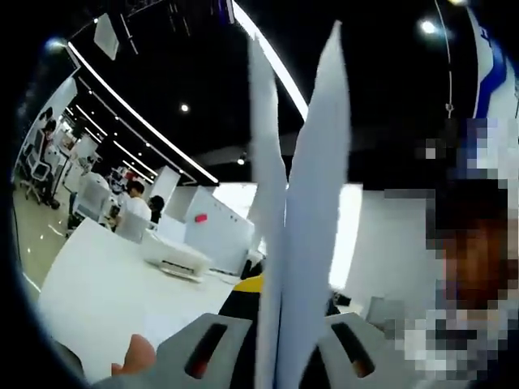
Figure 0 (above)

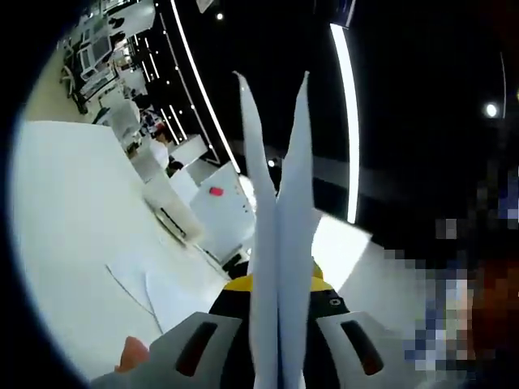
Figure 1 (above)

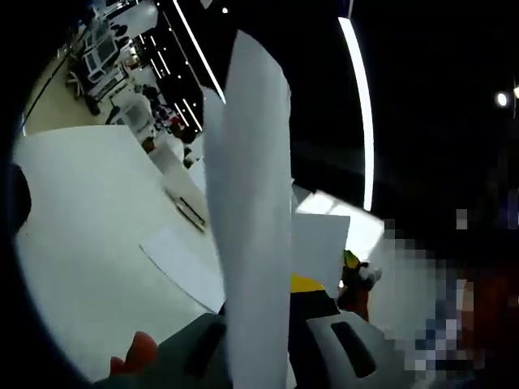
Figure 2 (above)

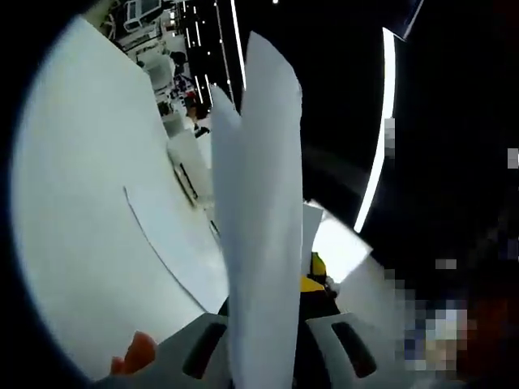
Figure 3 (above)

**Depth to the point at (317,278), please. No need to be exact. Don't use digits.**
one foot

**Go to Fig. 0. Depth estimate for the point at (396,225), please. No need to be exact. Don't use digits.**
seven feet

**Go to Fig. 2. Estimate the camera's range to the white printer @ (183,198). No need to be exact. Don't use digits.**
three feet

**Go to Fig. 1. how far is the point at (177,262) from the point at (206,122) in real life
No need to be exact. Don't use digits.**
eighteen feet

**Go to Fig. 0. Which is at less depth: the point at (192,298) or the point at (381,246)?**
the point at (192,298)

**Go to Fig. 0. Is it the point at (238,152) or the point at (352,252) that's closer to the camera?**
the point at (352,252)

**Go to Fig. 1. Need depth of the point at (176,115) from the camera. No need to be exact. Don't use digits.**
eighteen feet

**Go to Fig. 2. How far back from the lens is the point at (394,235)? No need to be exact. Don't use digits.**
eight feet

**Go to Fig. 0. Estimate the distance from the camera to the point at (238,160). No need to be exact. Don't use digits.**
eleven feet

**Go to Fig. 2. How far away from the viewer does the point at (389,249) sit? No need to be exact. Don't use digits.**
seven feet

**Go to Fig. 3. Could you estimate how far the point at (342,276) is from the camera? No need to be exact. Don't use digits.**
eight feet

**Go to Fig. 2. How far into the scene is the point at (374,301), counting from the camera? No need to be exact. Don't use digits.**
six feet

